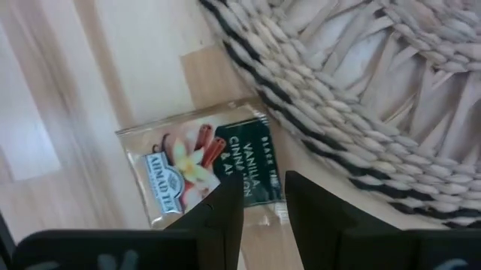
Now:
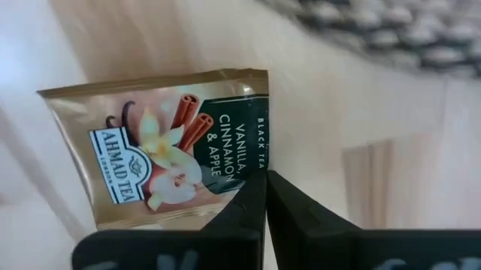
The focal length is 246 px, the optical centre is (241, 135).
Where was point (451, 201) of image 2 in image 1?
out of view
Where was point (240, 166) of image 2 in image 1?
moved
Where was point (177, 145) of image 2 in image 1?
moved
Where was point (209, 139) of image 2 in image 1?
moved
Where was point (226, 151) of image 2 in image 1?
moved
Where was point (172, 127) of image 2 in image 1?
moved
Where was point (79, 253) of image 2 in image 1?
on the gripper
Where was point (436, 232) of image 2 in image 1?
on the gripper
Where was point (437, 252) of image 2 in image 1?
on the gripper
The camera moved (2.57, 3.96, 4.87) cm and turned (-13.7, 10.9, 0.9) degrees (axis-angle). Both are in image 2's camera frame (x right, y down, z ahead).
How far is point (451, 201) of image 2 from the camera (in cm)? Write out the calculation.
Same point in image 1: out of view, so can't triangulate
Estimated depth ~ 12.0 cm
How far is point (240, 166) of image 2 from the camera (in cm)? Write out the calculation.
Same point in image 1: it moved, so can't triangulate
Estimated depth ~ 10.0 cm
